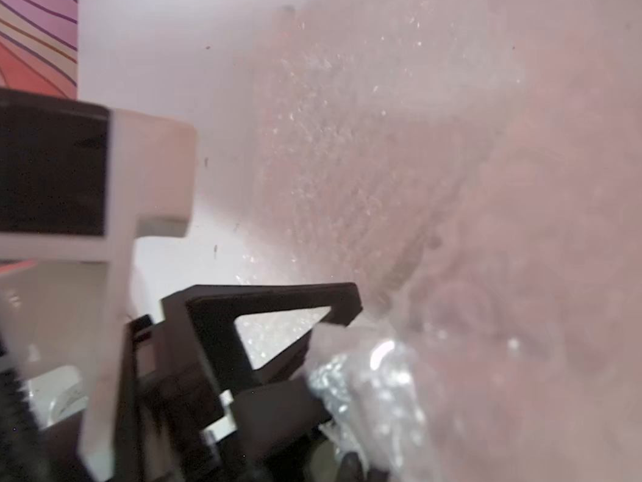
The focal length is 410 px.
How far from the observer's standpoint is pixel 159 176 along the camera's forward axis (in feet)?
0.39

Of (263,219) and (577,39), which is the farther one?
(263,219)

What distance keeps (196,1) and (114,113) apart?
26.6cm

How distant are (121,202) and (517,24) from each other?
0.15 metres

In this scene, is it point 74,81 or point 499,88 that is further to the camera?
point 74,81

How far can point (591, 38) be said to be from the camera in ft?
0.45

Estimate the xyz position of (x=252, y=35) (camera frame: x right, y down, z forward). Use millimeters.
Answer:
(-44, -129, 284)

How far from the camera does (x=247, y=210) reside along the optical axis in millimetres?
298

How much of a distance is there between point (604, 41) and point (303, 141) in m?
0.16

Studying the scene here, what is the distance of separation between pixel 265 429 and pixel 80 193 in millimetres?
73

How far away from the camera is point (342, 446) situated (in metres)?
0.10

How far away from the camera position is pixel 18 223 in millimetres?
104

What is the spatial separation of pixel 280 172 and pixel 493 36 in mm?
149

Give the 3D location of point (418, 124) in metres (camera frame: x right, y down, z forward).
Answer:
(0.047, -0.052, 0.192)

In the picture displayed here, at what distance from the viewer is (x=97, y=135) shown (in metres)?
0.11

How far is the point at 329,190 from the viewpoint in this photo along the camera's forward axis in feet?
0.78

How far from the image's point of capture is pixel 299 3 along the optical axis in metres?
0.25

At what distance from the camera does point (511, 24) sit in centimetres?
15.8

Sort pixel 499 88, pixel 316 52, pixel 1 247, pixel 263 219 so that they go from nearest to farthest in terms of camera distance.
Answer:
1. pixel 1 247
2. pixel 499 88
3. pixel 316 52
4. pixel 263 219

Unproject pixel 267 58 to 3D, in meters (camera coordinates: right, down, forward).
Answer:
(-0.033, -0.111, 0.273)

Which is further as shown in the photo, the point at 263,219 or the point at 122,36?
the point at 122,36

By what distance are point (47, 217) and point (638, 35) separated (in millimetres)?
184

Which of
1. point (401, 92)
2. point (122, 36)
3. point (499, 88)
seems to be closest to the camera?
point (499, 88)
